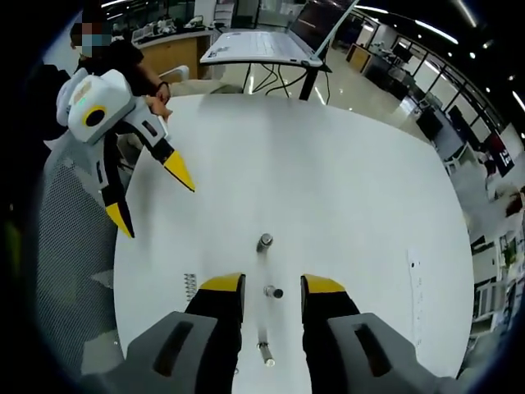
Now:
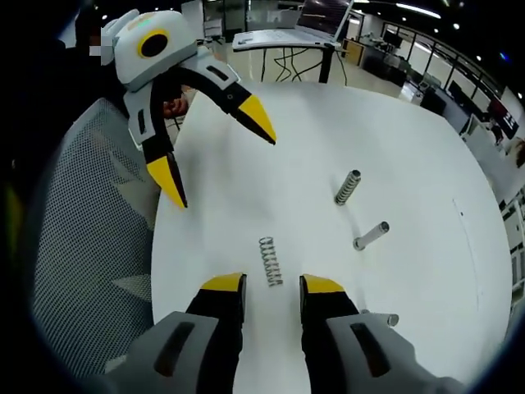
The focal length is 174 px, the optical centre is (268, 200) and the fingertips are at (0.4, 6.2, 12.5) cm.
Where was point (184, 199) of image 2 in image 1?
[132, 232]
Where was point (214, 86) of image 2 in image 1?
[147, 142]
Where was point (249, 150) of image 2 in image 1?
[199, 175]
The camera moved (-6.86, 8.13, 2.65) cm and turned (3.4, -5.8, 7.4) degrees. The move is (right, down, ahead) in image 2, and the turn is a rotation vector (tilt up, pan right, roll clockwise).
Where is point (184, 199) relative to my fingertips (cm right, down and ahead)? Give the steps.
In image 1: (132, 232)
Lens distortion: too large to triangulate
Depth ≈ 14.0 cm
Right of the camera ≈ -7.3 cm
Down from the camera ≈ -0.1 cm
Offset = (right, down, depth) − fingertips = (-7.3, -0.1, 14.0) − (0.4, 6.2, 12.5) = (-7.7, -6.3, 1.5) cm
Between the fingers? no
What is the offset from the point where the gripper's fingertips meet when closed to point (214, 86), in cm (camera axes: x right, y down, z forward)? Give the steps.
In image 1: (147, 142)
Lens distortion: too large to triangulate
Depth ≈ 13.1 cm
Right of the camera ≈ -5.0 cm
Down from the camera ≈ -10.6 cm
Offset = (right, down, depth) − fingertips = (-5.0, -10.6, 13.1) − (0.4, 6.2, 12.5) = (-5.4, -16.8, 0.6) cm
Between the fingers? no
